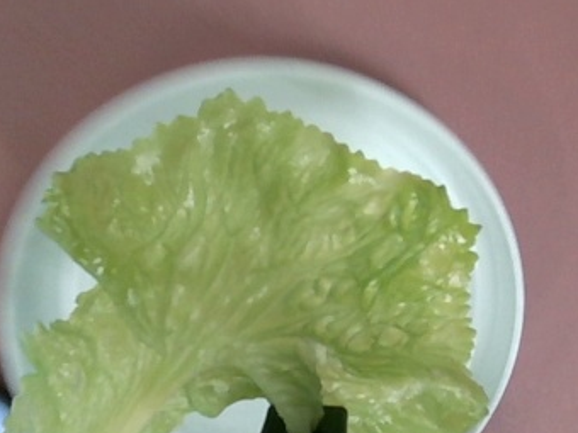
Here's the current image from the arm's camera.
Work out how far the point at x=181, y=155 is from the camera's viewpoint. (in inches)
5.9 in or so.
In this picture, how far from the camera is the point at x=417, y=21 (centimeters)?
About 25.3 cm.
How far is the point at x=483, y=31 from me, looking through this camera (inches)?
Its depth is about 10.0 in.
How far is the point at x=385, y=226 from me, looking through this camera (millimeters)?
154 mm from the camera.
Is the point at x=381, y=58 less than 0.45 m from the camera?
yes
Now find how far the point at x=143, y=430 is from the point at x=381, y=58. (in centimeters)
I get 16.9 cm.
